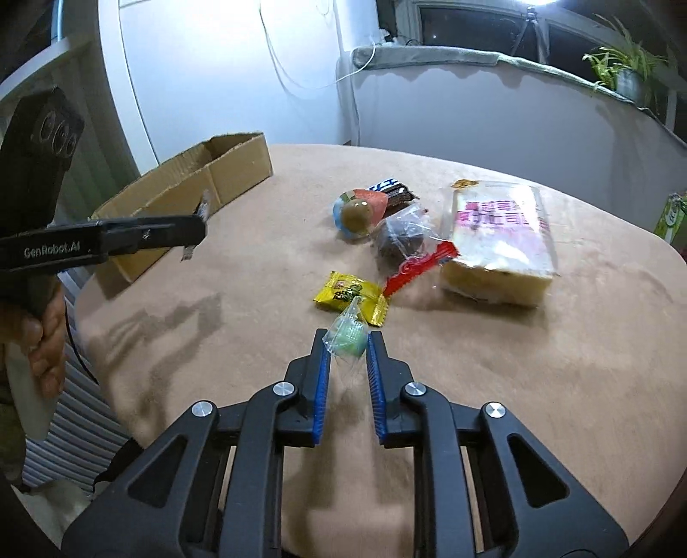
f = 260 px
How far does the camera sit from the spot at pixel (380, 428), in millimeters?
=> 68mm
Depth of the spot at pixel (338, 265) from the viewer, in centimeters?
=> 20.4cm
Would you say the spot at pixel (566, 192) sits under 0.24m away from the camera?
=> no
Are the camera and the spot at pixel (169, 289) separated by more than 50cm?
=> no
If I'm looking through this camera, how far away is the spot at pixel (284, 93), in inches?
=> 20.4in
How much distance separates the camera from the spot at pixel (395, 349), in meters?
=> 0.147m
